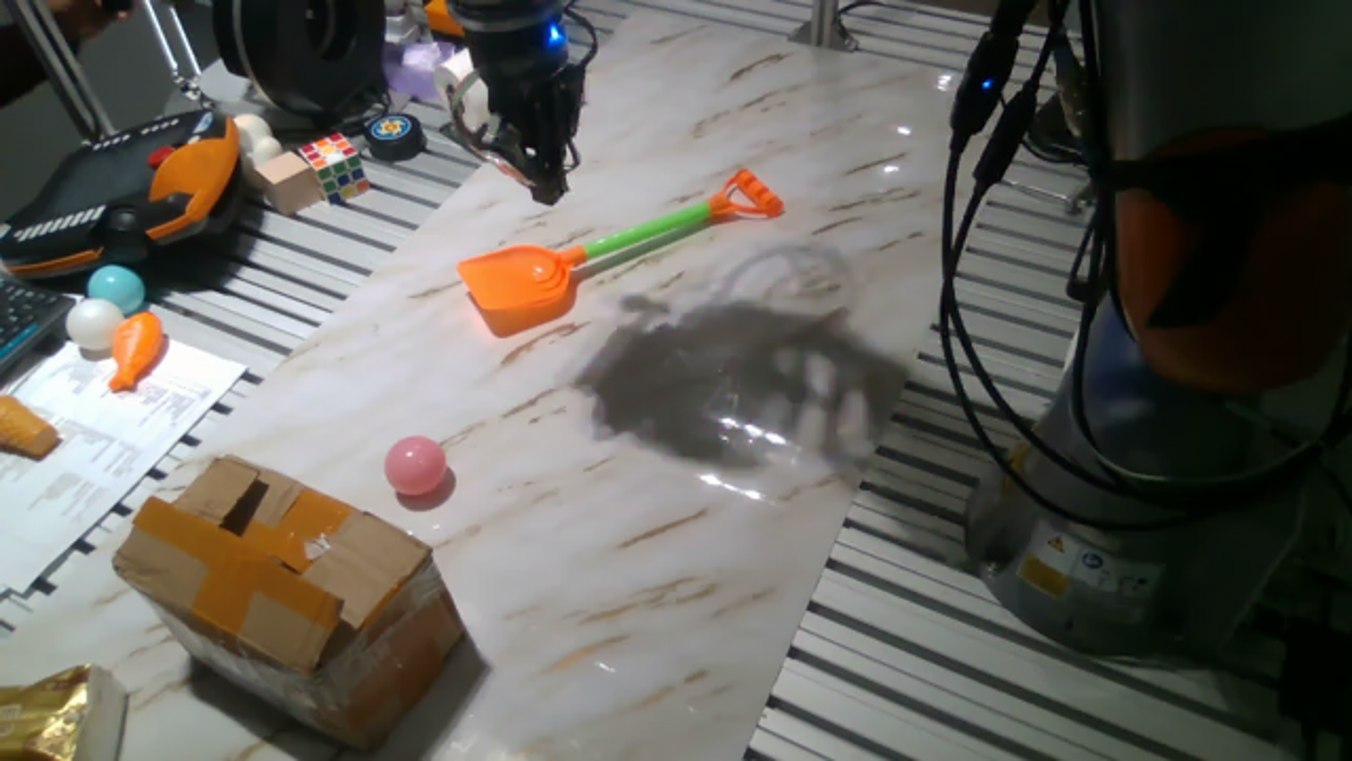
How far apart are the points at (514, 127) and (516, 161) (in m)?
0.026
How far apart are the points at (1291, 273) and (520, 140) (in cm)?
54.9
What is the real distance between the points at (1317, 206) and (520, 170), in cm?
54.0
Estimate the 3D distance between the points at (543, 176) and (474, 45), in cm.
13.1
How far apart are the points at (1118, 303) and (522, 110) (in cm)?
45.8
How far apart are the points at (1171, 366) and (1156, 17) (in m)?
0.175
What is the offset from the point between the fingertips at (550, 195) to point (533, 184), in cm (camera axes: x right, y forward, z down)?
-1.1, -2.9, -0.3
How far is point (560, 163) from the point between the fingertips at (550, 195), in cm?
3.3
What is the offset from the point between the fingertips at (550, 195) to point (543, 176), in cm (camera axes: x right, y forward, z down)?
-0.1, -3.2, -1.0
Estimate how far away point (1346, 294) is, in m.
0.463
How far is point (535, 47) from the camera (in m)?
0.709
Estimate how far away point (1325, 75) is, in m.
0.433
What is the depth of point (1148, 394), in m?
0.536
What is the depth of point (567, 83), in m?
0.804
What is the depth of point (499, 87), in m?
0.730
